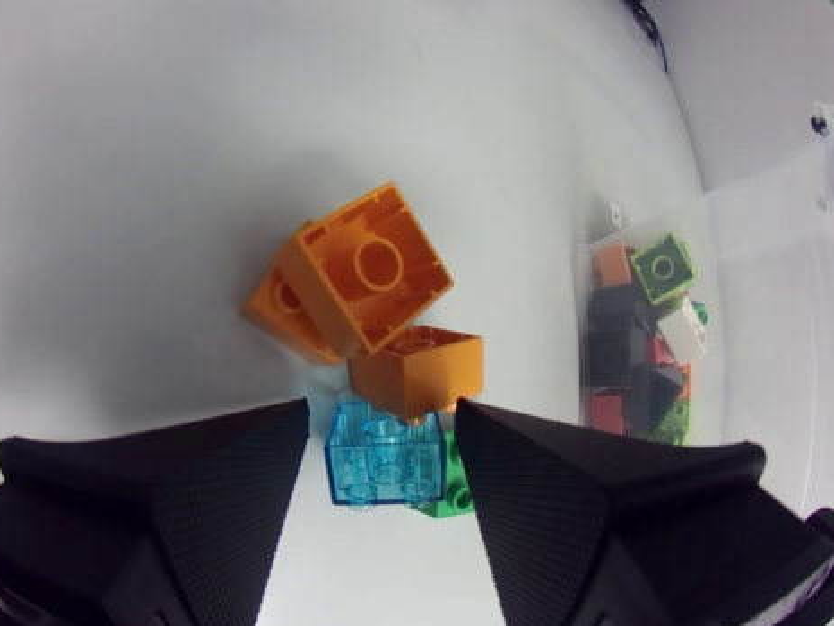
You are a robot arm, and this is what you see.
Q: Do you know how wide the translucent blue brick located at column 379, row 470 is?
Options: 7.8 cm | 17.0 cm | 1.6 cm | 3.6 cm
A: 3.6 cm
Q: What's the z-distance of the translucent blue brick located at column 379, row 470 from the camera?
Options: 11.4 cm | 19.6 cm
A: 11.4 cm
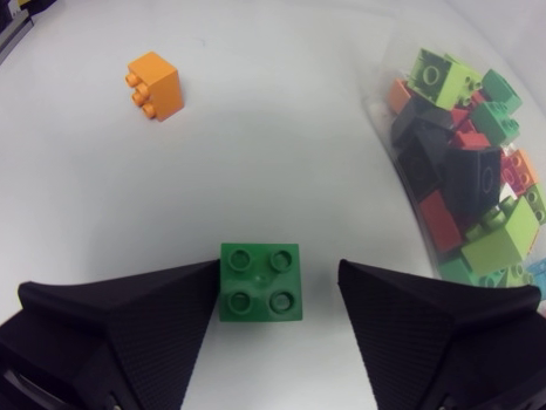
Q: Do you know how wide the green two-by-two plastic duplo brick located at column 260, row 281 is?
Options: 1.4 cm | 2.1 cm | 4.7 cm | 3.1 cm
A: 3.1 cm
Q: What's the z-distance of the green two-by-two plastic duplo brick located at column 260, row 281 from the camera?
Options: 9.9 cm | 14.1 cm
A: 9.9 cm
